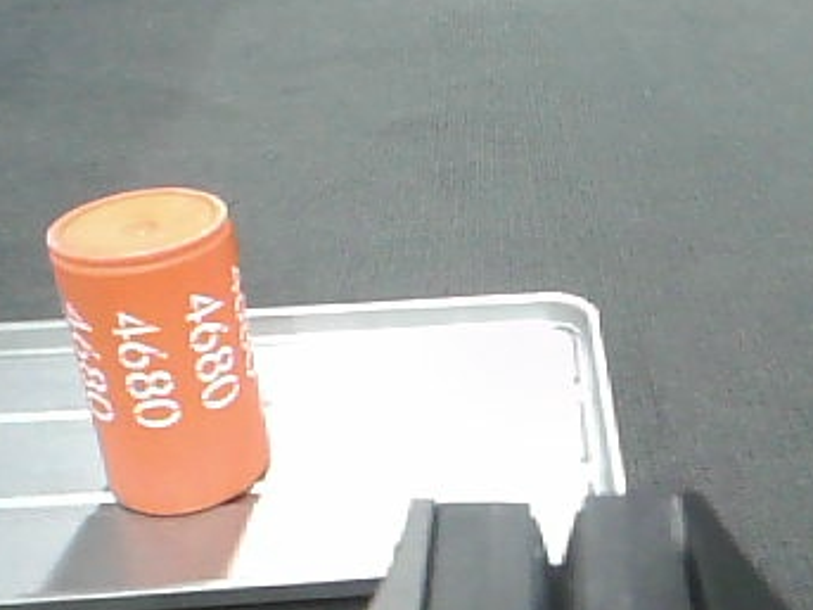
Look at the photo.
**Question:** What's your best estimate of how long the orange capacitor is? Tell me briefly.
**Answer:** Maybe 9.0 cm.

